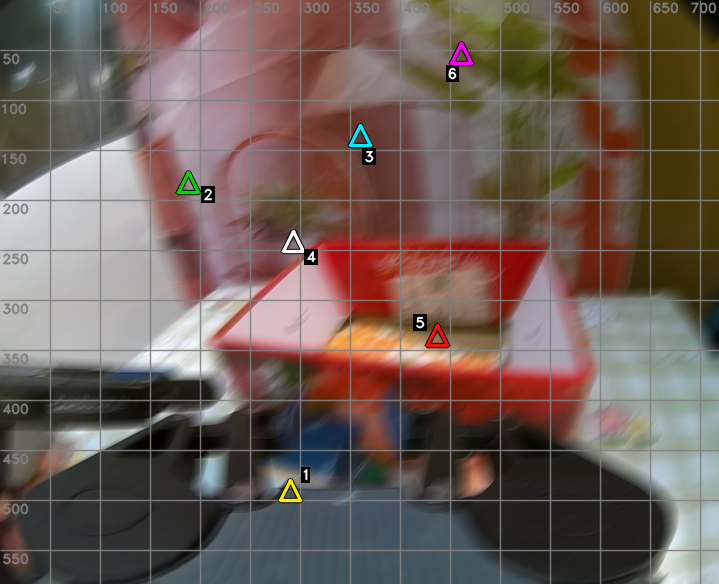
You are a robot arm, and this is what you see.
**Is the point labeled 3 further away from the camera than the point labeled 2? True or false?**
False

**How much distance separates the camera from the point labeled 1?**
About 5.8 cm

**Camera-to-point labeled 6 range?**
About 39.6 cm

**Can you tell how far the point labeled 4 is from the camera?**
About 78.3 cm

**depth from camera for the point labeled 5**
About 43.9 cm

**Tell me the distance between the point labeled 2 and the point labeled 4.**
About 37.7 cm

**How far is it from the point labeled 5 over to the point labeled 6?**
About 45.4 cm

